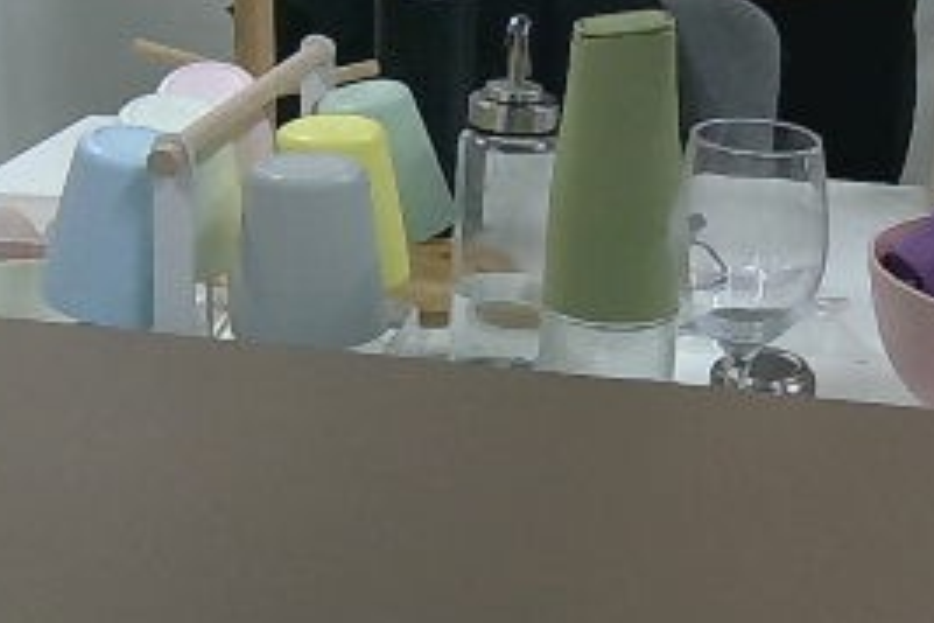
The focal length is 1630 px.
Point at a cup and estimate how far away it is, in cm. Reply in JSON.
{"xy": [309, 274], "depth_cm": 76.3}
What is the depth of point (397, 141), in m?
0.893
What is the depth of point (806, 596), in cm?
54.5
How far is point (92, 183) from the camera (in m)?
0.769
